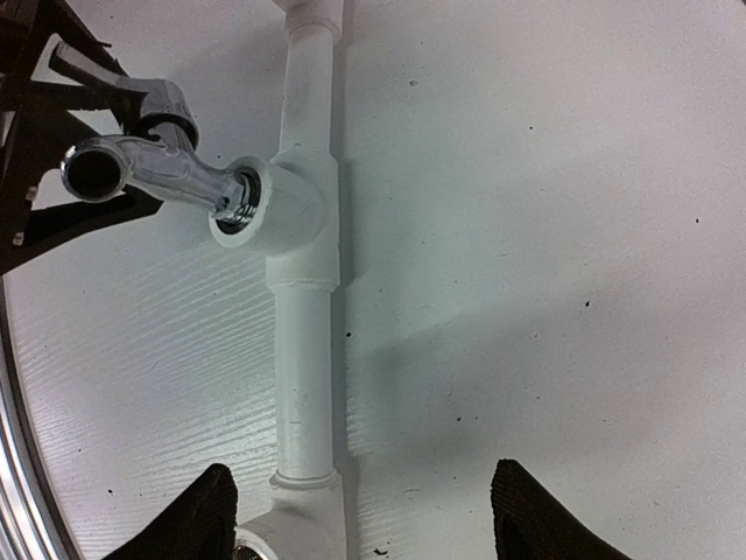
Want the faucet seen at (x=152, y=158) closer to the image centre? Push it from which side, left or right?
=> left
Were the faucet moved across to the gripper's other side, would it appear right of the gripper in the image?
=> yes
